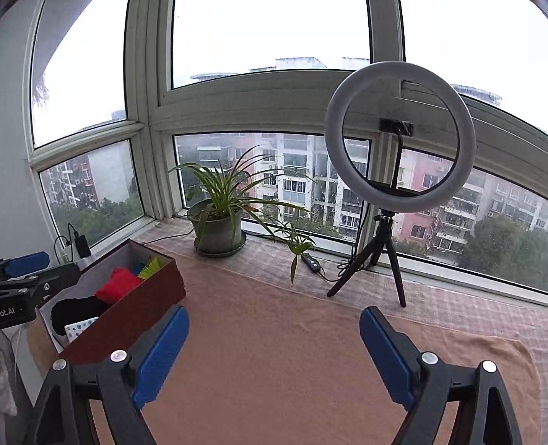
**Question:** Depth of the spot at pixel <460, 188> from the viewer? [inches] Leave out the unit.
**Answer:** 11.5

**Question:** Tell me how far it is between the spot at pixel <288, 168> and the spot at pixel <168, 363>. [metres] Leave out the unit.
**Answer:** 0.580

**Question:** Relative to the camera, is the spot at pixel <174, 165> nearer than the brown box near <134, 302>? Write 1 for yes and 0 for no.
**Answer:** 0

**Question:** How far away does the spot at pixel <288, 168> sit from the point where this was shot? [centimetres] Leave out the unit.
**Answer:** 61.6

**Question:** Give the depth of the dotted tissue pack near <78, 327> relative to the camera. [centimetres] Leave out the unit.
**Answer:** 27.0

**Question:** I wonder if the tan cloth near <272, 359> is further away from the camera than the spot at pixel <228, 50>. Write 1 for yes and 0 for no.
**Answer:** 0

